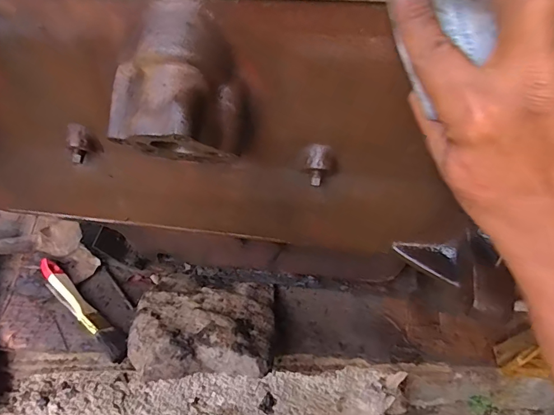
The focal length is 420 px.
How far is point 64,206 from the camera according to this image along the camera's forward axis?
1.320 ft

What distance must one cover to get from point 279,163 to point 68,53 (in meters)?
0.171

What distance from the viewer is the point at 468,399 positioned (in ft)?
2.372

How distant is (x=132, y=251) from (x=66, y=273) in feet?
0.282

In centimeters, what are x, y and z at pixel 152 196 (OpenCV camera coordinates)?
(-11.4, -1.0, 37.6)

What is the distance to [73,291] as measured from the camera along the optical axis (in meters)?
0.475

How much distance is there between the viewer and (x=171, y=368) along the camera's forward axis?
15.23 inches

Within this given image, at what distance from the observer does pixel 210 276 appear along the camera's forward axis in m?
0.503

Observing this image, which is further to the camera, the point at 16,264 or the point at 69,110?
the point at 16,264

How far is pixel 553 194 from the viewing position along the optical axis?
0.217 metres

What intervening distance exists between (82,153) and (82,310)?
0.206 meters

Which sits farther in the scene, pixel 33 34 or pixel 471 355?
pixel 471 355

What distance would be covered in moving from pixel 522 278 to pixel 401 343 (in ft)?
0.917

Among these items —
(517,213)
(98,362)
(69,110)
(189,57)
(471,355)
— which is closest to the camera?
(517,213)

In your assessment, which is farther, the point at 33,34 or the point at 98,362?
the point at 98,362

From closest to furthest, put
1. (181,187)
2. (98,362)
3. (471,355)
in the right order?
(181,187), (98,362), (471,355)

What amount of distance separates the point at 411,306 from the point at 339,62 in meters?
0.343

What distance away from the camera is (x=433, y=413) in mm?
712

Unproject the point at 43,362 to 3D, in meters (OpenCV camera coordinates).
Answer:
(-0.261, 0.174, 0.448)

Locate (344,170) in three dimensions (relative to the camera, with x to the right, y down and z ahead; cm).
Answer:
(5.1, -2.8, 32.9)

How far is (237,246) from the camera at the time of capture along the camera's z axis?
0.459 metres

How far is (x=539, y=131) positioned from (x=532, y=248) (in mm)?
62

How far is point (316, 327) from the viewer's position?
0.490 meters
